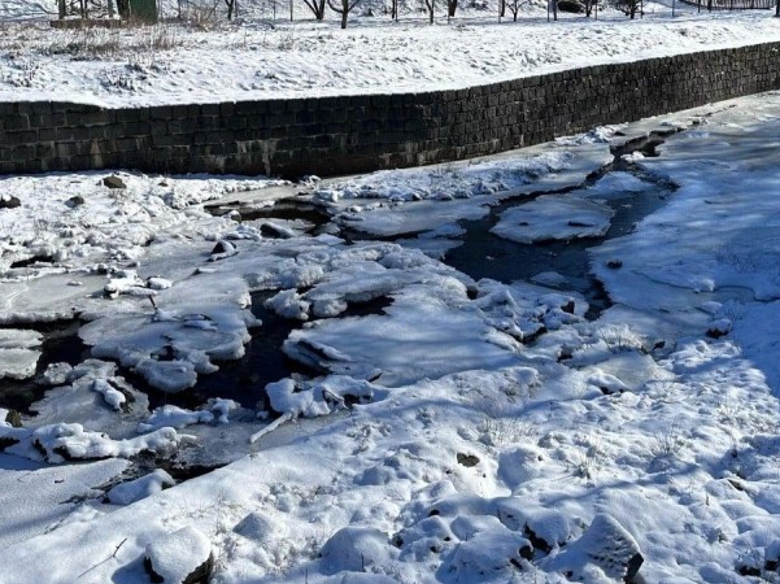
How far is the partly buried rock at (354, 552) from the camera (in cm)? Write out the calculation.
Opposite edges: (320, 553), (396, 551)
True size ≈ 34.0 cm
Size in pixels = √((396 - 320)² + (553 - 551)²) = 76 px
Focal length ≈ 960 px
Distance = focal length × true size / size in pixels = 960 × 34.0 / 76 = 429.5 cm
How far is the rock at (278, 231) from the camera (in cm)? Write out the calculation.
Opposite edges: (259, 227), (294, 234)
True size ≈ 37.3 cm
Size in pixels = √((294 - 259)² + (234 - 227)²) = 36 px
Distance = focal length × true size / size in pixels = 960 × 37.3 / 36 = 994.7 cm
